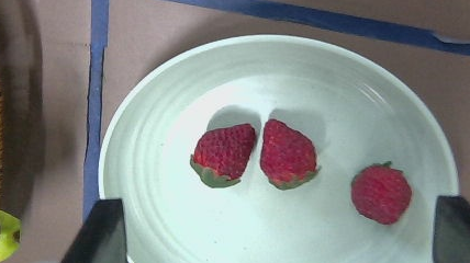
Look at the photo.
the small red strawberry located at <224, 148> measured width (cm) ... 3
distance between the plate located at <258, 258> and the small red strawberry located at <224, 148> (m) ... 0.10
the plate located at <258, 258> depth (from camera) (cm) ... 32
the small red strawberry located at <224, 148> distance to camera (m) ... 0.27
